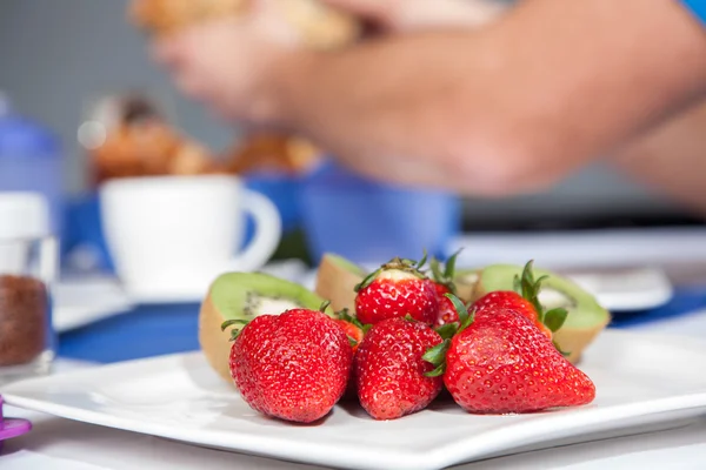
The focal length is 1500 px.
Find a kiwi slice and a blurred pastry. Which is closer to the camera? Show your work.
Kiwi slice: pixel (551, 299), depth: about 56.4 cm
Blurred pastry: pixel (142, 143), depth: about 112.0 cm
Depths: 56.4 < 112.0
Closer to the camera: kiwi slice
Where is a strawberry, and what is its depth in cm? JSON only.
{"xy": [507, 366], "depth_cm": 47.2}
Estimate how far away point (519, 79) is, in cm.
79.4
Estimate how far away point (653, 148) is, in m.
1.04
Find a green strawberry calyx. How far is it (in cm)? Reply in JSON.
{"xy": [447, 336], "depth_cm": 49.0}
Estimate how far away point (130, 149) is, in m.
1.12
